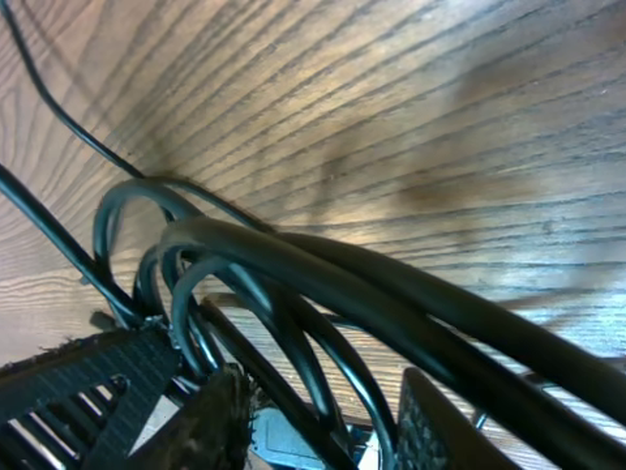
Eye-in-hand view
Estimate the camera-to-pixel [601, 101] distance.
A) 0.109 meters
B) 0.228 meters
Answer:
A
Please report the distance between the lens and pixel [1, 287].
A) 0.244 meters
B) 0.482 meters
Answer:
B
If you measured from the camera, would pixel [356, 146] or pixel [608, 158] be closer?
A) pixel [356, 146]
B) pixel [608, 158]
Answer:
B
